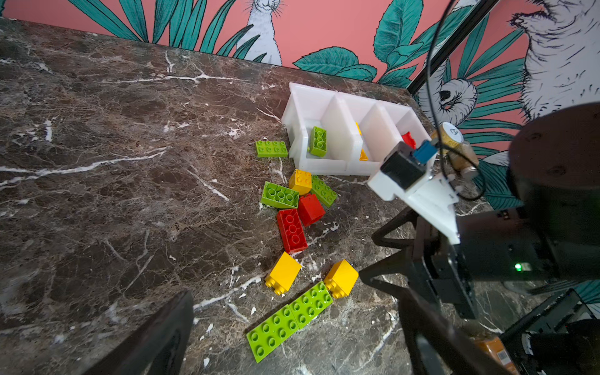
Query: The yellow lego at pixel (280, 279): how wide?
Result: 3.2 cm
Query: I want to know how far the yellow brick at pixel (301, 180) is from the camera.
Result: 37.3 cm
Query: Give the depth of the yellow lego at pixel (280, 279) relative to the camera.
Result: 28.5 cm
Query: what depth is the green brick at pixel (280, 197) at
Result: 37.1 cm
